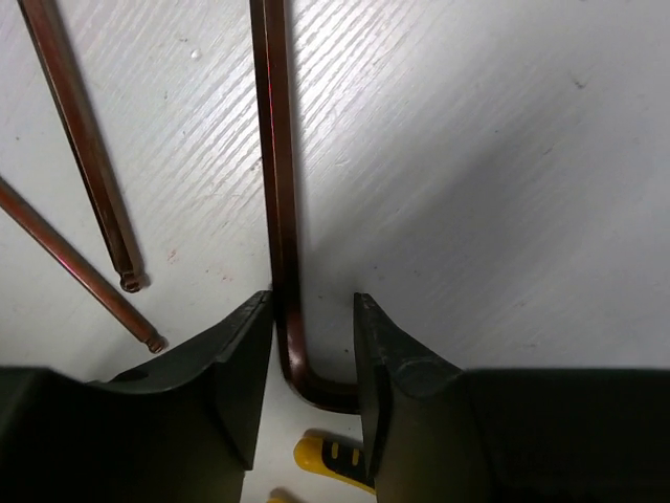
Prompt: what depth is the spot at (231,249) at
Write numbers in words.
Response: one hundred fifty millimetres

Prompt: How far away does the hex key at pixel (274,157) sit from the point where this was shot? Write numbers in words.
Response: one hundred thirty-five millimetres

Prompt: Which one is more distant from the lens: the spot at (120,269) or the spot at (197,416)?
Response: the spot at (120,269)

